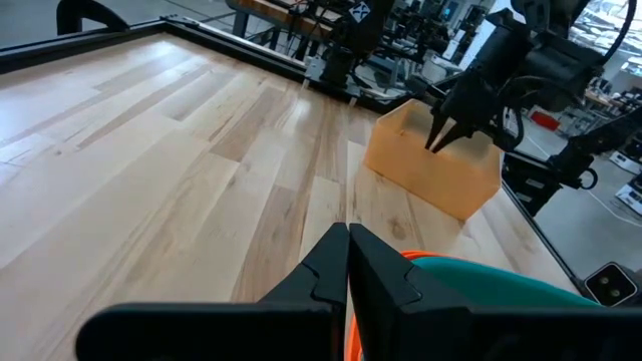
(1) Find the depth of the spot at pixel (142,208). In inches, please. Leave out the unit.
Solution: 10.5
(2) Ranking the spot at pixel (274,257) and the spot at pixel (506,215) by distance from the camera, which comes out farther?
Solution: spot at pixel (506,215)
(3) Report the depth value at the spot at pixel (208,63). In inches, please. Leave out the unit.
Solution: 23.4
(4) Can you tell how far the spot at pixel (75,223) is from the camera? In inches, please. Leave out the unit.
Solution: 9.3
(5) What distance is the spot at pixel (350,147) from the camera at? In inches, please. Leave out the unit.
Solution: 20.3
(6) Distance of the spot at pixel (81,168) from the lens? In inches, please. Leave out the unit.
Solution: 10.9
